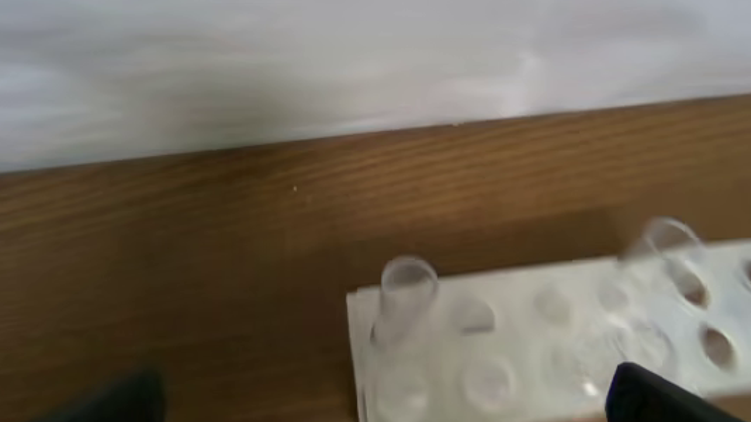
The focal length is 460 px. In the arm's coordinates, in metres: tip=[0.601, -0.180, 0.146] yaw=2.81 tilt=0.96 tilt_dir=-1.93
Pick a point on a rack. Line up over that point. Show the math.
Rack: at (560, 318)
Going straight down, the gripper lands at: (376, 418)
Gap right in the picture ≈ 0.067 m
Gap up in the picture ≈ 0.036 m
Picture right, in the arm's axes = (cos(yaw), sin(yaw)) = (cos(2.81), sin(2.81)) = (-0.946, 0.326)
Picture up, in the arm's axes = (-sin(yaw), cos(yaw)) = (-0.326, -0.946)
Move = gap right × picture right + gap up × picture up = 0.067 × (-0.946, 0.326) + 0.036 × (-0.326, -0.946) = (-0.075, -0.012) m
Goal = tip + move = (0.601, -0.180) + (-0.075, -0.012) = (0.526, -0.192) m
Length of the move = √((-0.075)² + (-0.012)²) = 0.076 m
Lined up to begin with (within 0.02 m)? 0.076 ≥ 0.02, so no
